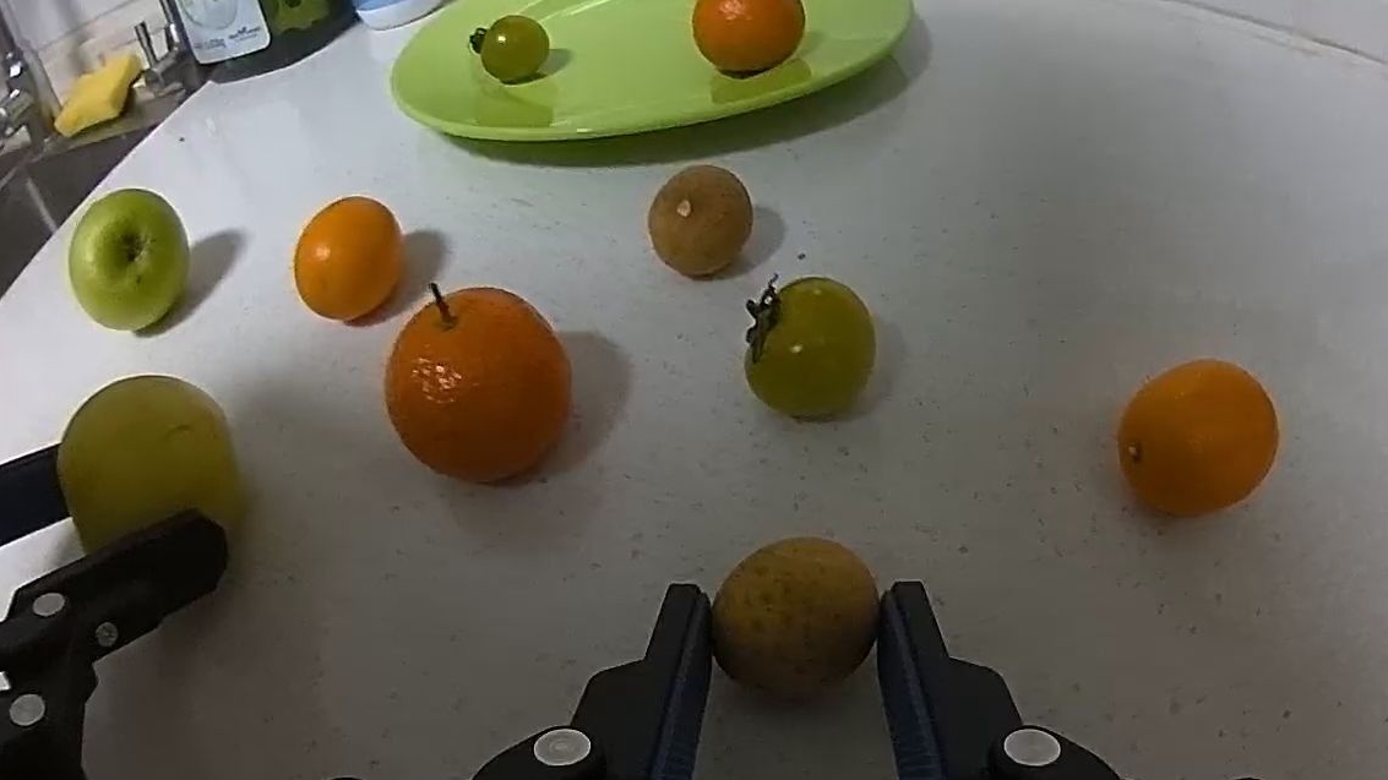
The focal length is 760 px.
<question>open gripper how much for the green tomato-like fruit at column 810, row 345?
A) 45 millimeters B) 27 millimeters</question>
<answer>B</answer>
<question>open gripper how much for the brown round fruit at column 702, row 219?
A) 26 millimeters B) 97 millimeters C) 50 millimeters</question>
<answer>A</answer>
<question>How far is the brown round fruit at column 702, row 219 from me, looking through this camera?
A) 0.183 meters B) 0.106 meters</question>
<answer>A</answer>
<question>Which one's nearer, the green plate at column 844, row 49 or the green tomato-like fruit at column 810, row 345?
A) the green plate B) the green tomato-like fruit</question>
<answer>B</answer>
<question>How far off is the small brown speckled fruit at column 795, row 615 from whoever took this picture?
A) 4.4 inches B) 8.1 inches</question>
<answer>A</answer>
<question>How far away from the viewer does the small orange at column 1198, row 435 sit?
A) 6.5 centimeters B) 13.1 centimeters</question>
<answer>B</answer>
